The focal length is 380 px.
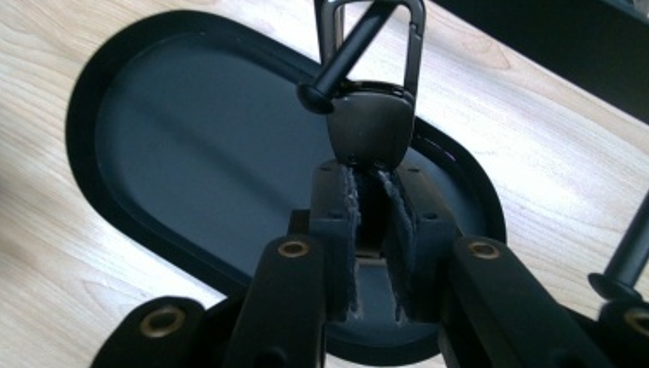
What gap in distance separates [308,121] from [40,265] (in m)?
0.211

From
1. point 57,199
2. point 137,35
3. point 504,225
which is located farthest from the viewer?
point 57,199

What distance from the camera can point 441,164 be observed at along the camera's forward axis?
25.7cm

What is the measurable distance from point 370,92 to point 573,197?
0.236 m

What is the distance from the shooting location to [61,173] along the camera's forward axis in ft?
0.884

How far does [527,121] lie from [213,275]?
24.4cm

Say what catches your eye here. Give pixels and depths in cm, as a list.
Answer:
- keychain clip (371, 121): 9.4 cm

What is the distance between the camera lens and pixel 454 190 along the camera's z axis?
0.257 meters

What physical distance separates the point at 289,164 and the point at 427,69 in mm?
120

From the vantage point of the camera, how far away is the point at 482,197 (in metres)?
0.246

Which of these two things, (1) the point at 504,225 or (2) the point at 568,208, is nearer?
(1) the point at 504,225

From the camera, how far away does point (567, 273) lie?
0.254 m

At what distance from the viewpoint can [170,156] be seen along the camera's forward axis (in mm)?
266

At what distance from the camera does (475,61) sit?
0.871 feet

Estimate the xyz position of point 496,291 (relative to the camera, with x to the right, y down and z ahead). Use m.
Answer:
(0.029, 0.018, 0.062)

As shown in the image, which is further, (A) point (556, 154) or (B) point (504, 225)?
(A) point (556, 154)

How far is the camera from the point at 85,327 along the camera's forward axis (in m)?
0.262

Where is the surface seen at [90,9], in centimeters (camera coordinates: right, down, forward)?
(-17.2, -12.8, 27.7)
